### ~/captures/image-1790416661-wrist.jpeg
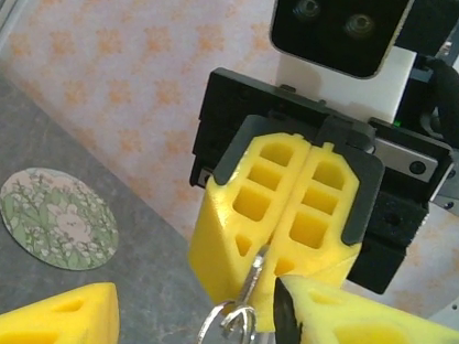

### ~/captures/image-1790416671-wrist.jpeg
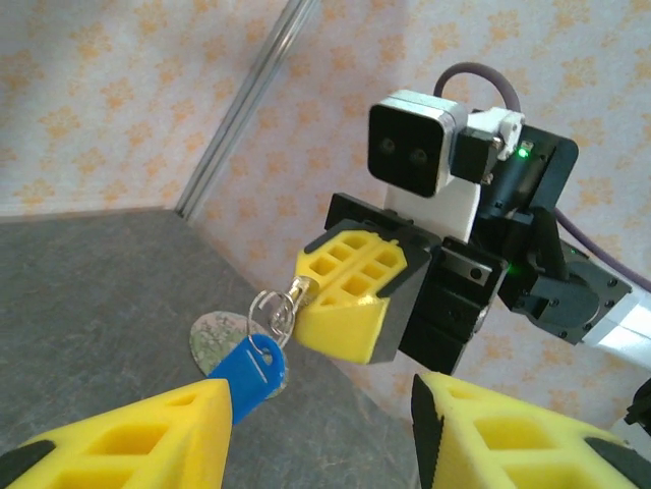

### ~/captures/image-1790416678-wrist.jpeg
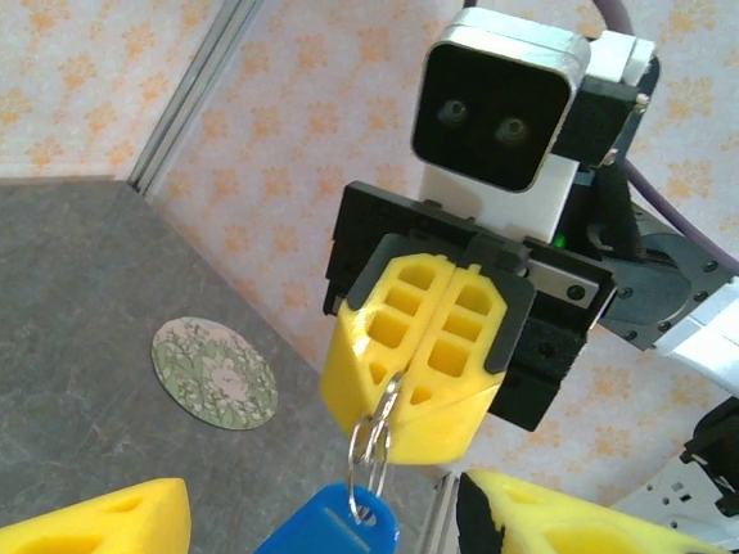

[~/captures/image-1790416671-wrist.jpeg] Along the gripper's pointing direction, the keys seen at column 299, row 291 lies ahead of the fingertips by 2.9 inches.
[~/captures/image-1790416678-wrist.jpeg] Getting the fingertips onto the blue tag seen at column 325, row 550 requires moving 0.0 inches to the left, 1.2 inches down and 0.5 inches forward.
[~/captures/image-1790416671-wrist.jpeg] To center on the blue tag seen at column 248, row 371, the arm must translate left.
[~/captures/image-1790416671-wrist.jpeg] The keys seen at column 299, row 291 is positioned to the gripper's left.
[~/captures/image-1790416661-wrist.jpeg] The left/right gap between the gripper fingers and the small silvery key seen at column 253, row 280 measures 0.6 inches to the right.
